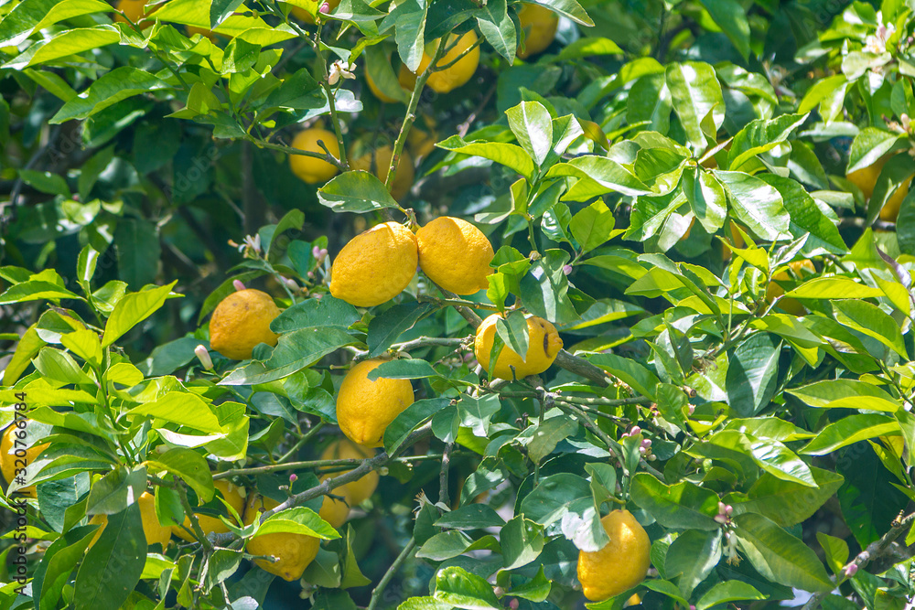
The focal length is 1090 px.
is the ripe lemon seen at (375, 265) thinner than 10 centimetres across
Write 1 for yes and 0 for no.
1
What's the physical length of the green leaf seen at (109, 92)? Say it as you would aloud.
ten centimetres
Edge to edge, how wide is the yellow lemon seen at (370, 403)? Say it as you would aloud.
seven centimetres
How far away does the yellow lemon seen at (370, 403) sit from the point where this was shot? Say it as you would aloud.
ninety-three centimetres
